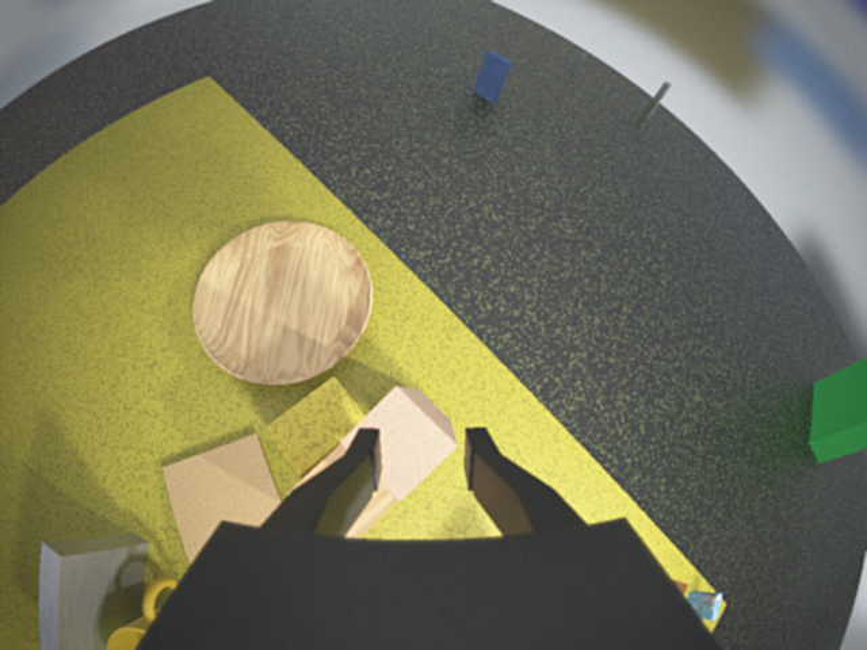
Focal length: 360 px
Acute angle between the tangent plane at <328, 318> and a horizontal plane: 0 degrees
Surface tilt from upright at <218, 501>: 81 degrees
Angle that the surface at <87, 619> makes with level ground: 90 degrees
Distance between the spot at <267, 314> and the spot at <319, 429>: 0.155 meters
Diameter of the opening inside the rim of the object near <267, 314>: 0.208 meters
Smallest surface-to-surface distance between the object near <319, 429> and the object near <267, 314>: 0.013 meters
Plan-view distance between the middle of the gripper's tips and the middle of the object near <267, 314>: 0.221 meters
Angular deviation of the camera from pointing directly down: 29 degrees
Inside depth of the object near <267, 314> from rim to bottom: 0.020 meters
